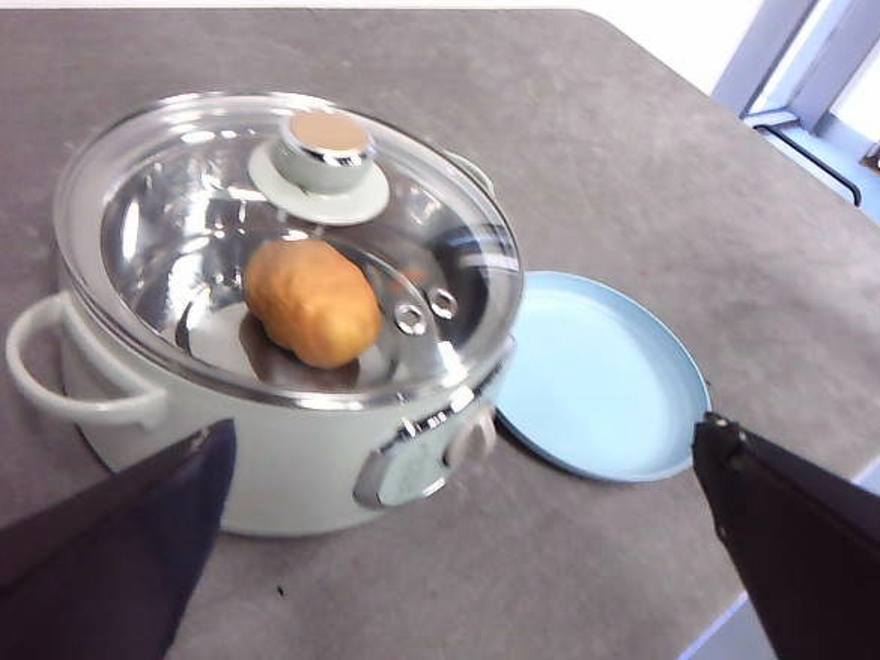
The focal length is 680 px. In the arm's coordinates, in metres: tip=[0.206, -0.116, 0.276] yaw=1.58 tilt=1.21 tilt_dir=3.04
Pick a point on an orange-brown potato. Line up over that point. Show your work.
Orange-brown potato: at (310, 301)
Going straight down, the gripper lands: below the image
Error right in the image ≈ -0.044 m
Error up in the image ≈ 0.198 m
Image right, in the arm's axes = (cos(yaw), sin(yaw)) = (cos(1.58), sin(1.58)) = (-0.009, 1.000)
Image up, in the arm's axes = (-sin(yaw), cos(yaw)) = (-1.000, -0.009)
Move = error right × image right + error up × image up = -0.044 × (-0.009, 1.000) + 0.198 × (-1.000, -0.009) = (-0.198, -0.046) m
New position = tip + move = (0.206, -0.116) + (-0.198, -0.046) = (0.008, -0.162) m
Length of the move = √((-0.198)² + (-0.046)²) = 0.203 m
Lined up already (within 0.02 m)? 0.203 ≥ 0.02, so no
